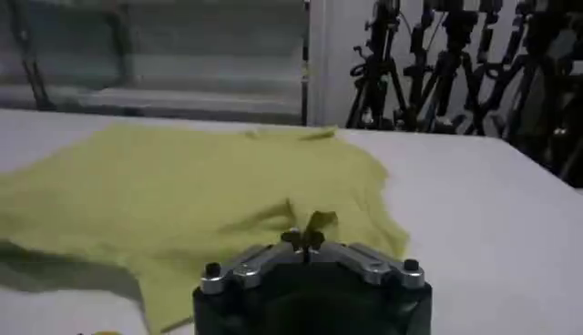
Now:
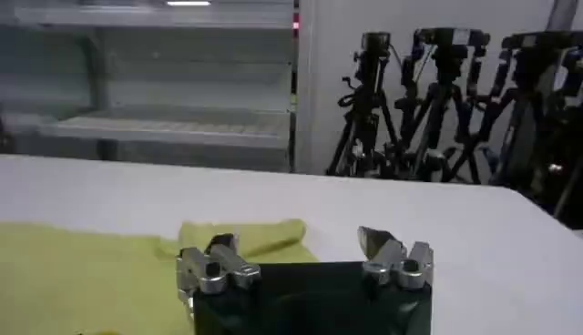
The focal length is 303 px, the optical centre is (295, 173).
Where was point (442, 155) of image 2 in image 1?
[450, 122]
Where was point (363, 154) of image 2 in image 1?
[371, 120]
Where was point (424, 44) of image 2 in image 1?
[434, 11]
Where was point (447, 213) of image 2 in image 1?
[434, 154]
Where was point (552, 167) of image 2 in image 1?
[557, 130]
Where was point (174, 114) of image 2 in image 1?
[195, 85]
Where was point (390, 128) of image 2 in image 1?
[399, 95]
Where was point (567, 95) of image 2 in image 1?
[575, 59]
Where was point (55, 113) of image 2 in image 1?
[87, 85]
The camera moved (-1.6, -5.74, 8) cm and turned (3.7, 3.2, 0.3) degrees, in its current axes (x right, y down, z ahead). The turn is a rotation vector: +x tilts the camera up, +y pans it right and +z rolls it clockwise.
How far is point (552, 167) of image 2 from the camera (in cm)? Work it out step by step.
In image 1: (557, 130)
Lens distortion: small
With the camera's turn undone = (557, 130) rotated by (-3.7, -3.2, -0.3) degrees = (527, 150)
Disparity in x = 527 - 552 = -25 px
Pixels from centre = 527 - 295 = 232 px
Depth = (focal length × move right - pixels from centre × move ahead) / disparity = (303 × (-1.6) - 232 × 8) / (-25) = (-484.8 - 1856) / (-25) = -2340.8 / (-25) = 93.6 cm
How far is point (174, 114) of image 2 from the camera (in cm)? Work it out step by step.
In image 1: (195, 85)
Lens distortion: small
With the camera's turn undone = (195, 85) rotated by (-3.7, -3.2, -0.3) degrees = (177, 105)
Disparity in y = 105 - 114 = -9 px, too small to triangulate
Estimated depth ≈ 126.6 cm
